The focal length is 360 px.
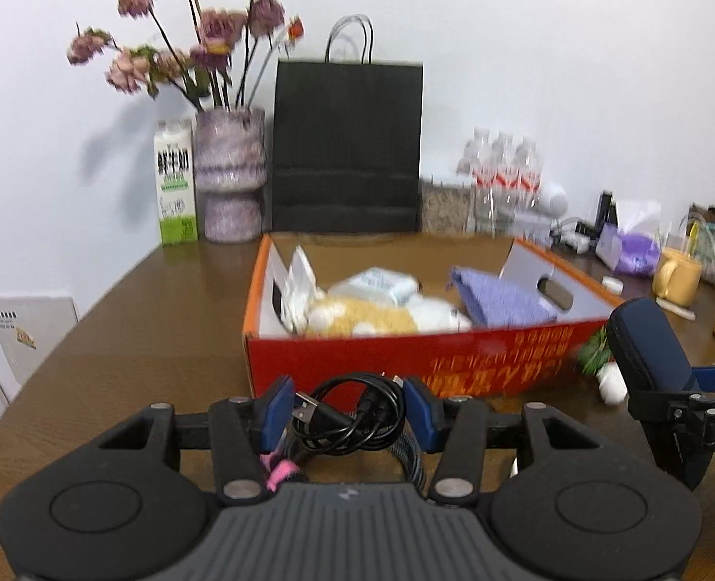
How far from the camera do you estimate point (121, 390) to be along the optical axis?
24.9cm

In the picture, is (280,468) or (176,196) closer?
(280,468)

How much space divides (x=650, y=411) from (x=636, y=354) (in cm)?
3.7

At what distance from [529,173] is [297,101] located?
1.649 feet

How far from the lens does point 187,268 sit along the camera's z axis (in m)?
0.503

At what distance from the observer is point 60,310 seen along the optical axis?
728 millimetres

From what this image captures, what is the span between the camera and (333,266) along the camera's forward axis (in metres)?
0.436

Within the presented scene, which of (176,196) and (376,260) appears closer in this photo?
(376,260)

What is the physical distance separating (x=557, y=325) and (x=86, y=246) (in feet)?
3.024

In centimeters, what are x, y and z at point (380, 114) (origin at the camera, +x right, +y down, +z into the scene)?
(4.0, -29.8, 56.2)

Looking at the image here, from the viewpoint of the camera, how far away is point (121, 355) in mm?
294

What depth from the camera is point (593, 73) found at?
0.640 m

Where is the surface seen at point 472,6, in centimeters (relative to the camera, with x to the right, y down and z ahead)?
(25.1, -61.1, 56.9)

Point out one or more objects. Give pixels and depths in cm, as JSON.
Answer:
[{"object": "red cardboard box", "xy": [401, 358], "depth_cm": 22.6}, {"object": "plush toy", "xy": [366, 314], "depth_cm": 27.1}, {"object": "purple cloth", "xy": [503, 295], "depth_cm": 31.1}]

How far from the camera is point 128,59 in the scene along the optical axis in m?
0.371

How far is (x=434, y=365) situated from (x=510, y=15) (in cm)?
80.5

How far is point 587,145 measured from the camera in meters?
0.719

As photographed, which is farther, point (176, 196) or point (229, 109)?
point (176, 196)
